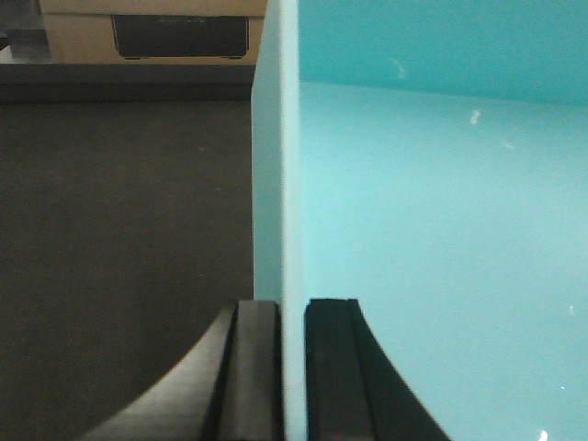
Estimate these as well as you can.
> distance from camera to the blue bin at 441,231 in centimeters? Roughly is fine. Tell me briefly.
Somewhere near 23 centimeters.
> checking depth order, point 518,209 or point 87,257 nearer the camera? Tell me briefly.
It looks like point 518,209 is nearer.
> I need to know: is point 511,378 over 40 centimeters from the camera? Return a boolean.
False
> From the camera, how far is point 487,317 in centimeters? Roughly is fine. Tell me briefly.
Point 487,317 sits about 22 centimeters away.
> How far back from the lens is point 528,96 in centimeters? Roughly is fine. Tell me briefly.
Roughly 26 centimeters.
